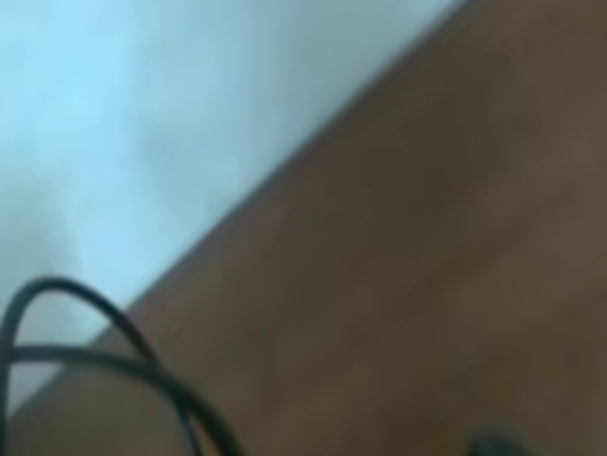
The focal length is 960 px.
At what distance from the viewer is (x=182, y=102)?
46.6cm

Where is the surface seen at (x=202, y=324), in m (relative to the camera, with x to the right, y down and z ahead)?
(-0.063, 0.058, 0.603)

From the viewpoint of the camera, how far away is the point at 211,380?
593 mm

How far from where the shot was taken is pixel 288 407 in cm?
54.1

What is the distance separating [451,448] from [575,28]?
0.196 m

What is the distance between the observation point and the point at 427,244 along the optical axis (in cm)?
47.1

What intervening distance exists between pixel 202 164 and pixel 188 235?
0.084 m

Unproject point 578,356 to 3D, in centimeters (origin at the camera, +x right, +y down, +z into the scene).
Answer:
(11.1, 5.1, 40.9)

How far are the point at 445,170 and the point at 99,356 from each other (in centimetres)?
33.2

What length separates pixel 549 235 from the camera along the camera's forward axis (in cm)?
42.1

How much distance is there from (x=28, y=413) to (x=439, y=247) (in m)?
0.444

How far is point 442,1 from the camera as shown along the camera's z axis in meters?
0.458

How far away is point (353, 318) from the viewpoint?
0.506m

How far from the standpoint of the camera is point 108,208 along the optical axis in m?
0.536

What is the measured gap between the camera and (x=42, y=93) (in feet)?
1.383

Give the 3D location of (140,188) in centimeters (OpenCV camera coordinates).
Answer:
(-9.0, -2.2, 52.7)

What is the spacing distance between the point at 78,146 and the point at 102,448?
29.1cm
